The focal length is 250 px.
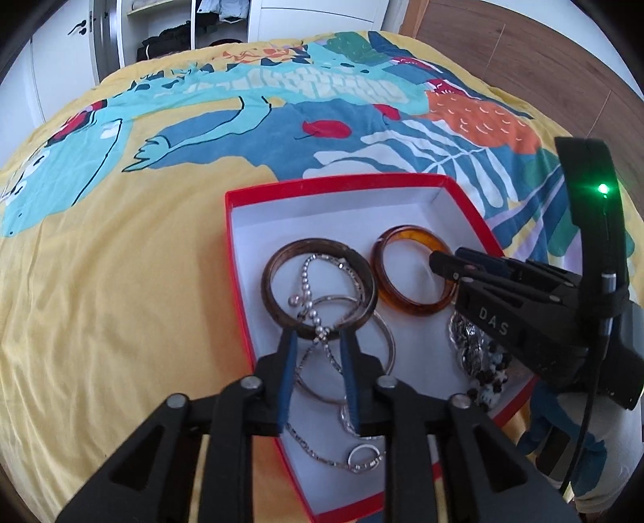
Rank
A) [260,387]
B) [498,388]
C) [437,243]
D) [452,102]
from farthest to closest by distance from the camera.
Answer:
[452,102] → [437,243] → [498,388] → [260,387]

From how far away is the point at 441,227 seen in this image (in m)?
0.214

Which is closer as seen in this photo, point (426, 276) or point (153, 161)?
point (426, 276)

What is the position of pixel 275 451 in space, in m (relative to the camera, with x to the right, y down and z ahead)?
(-0.025, 0.103, 0.112)

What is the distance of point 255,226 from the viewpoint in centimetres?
18.0

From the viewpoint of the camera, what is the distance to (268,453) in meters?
0.111

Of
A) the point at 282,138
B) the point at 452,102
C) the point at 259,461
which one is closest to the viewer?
the point at 259,461

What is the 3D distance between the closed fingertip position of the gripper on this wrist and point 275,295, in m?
0.043

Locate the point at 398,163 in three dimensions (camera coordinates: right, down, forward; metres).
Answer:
(0.086, -0.117, 0.240)

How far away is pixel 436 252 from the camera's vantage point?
0.589ft

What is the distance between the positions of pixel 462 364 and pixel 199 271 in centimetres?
20.3

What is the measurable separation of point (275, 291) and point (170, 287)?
0.075 metres

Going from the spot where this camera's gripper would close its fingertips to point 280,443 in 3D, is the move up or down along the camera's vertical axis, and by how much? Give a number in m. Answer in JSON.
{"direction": "down", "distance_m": 0.044}

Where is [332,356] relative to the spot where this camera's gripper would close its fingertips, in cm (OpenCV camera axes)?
(0.8, 1.6, 1.0)

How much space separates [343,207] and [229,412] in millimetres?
170

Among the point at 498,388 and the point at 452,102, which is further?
the point at 452,102

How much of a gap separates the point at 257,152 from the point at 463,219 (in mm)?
212

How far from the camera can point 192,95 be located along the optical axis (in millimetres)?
306

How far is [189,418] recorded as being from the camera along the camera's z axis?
6.1cm

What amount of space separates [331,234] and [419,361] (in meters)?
0.113

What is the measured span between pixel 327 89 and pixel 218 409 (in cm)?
46.9

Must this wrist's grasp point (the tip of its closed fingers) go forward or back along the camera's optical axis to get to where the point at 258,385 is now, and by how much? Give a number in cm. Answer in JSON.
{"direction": "back", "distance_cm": 5.7}

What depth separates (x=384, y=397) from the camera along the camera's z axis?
70 mm

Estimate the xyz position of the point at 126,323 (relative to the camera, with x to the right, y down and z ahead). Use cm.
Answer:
(-13.3, 3.6, 13.1)

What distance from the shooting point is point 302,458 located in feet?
0.368

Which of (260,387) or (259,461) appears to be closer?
(260,387)

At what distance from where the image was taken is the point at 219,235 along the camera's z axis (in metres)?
0.172
